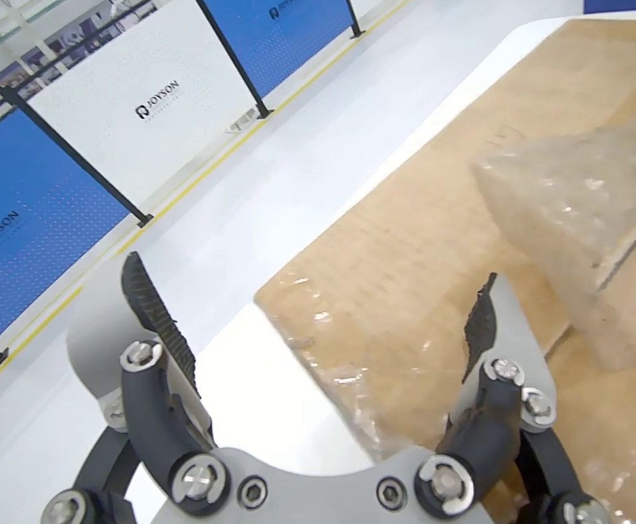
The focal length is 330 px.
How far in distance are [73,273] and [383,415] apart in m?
3.049

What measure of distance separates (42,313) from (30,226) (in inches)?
26.72

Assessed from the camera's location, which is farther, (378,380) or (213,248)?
(213,248)

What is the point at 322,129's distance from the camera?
2.378 metres

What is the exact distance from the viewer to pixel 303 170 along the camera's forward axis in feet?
7.003

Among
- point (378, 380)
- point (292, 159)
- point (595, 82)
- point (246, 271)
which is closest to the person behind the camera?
point (378, 380)

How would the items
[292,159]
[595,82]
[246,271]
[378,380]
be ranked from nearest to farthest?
1. [378,380]
2. [595,82]
3. [246,271]
4. [292,159]

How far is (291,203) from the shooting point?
1942mm

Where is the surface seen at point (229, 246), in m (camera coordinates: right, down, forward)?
(-0.518, -0.093, 1.915)

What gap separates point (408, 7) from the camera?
3.331 metres

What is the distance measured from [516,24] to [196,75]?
2399 millimetres

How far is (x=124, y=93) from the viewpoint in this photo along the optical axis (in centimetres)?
229.9

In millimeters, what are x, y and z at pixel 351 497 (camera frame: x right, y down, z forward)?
(6, 45, 61)

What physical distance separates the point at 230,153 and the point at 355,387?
301.2cm

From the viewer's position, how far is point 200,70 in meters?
2.581

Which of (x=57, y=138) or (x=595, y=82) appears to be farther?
(x=57, y=138)

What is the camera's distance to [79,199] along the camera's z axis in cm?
232.4

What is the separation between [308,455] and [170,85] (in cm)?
290.9

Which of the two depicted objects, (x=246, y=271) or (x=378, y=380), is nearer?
(x=378, y=380)

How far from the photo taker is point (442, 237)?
13.3 centimetres

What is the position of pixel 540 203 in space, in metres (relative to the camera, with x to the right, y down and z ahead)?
(0.080, -0.021, 0.114)

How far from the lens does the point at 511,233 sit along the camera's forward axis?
12.2 centimetres

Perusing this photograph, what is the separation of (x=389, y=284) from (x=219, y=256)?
6.076 feet
